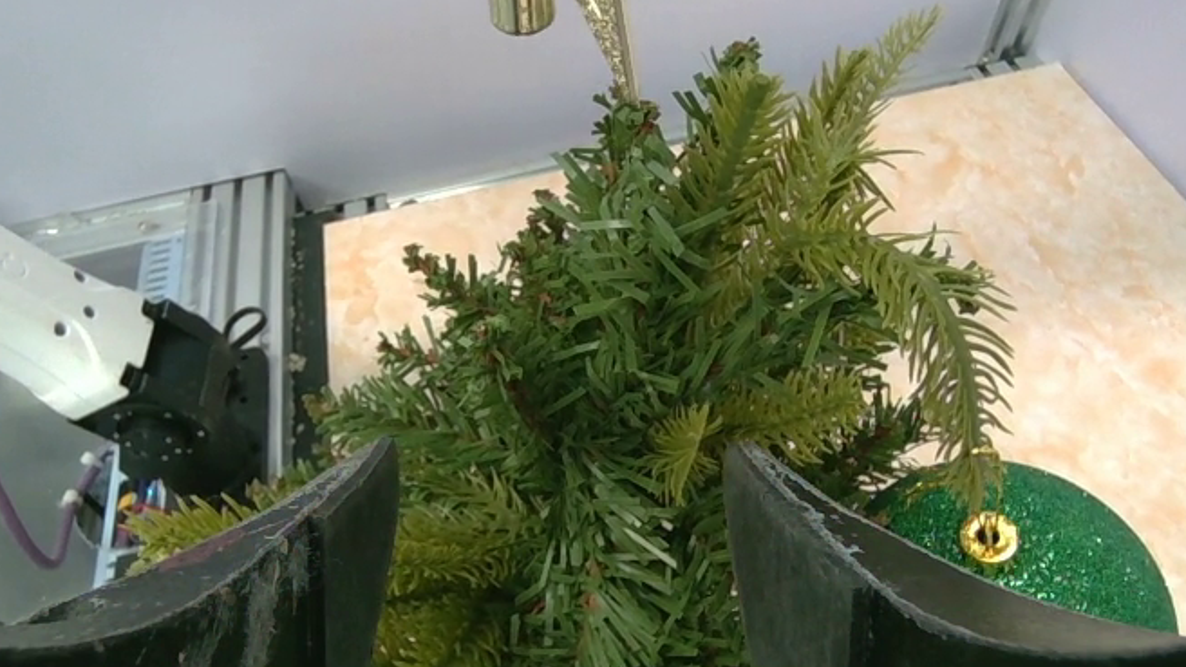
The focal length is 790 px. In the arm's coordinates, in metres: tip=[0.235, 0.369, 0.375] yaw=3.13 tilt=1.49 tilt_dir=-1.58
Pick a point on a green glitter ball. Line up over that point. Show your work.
Green glitter ball: pixel (1083, 564)
Going straight down, the gripper lands at: (578, 570)
Gap right in the picture ≈ 0.113 m
Gap up in the picture ≈ -0.009 m
Picture right, in the arm's axes = (cos(yaw), sin(yaw)) = (cos(3.13), sin(3.13)) = (-1.000, 0.012)
Picture up, in the arm's axes = (-sin(yaw), cos(yaw)) = (-0.012, -1.000)
Move = gap right × picture right + gap up × picture up = 0.113 × (-1.000, 0.012) + (-0.009) × (-0.012, -1.000) = (-0.113, 0.010) m
New position = tip + move = (0.235, 0.369) + (-0.113, 0.010) = (0.122, 0.379) m
Length of the move = √((-0.113)² + 0.010²) = 0.113 m
Lined up to begin with (within 0.02 m)? 0.113 ≥ 0.02, so no
